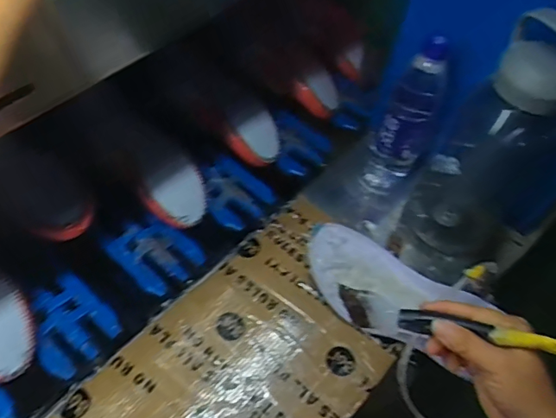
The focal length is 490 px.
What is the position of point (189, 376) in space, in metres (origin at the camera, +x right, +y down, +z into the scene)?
(-0.098, 0.186, 0.547)

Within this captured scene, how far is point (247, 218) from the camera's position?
2.372 ft

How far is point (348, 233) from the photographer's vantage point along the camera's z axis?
2.103 feet

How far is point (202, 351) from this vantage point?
1.849 ft

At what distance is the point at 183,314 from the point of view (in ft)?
1.910

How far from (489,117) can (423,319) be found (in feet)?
0.904

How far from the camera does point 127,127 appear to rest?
2.396ft

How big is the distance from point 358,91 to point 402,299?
45.4 cm

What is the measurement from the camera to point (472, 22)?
2.659 ft

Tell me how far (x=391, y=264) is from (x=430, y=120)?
0.689 ft

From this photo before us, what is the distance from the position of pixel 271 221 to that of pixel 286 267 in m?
0.074

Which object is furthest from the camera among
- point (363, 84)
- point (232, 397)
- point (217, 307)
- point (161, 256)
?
point (363, 84)

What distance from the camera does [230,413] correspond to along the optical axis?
1.742 feet

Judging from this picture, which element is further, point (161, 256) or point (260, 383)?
point (161, 256)

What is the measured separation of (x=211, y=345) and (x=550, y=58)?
0.493m

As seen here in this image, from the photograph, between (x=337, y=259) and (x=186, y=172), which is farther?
(x=186, y=172)

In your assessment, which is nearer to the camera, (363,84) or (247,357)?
(247,357)

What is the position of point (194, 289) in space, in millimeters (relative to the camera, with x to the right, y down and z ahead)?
(-101, 98, 599)

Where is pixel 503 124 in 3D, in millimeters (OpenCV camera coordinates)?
(241, -90, 526)

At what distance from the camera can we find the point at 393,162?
72.5 centimetres

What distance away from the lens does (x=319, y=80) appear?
94.1 centimetres

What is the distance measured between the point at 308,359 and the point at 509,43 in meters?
0.417

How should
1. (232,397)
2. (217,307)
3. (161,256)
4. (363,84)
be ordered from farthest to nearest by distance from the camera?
(363,84) > (161,256) > (217,307) > (232,397)
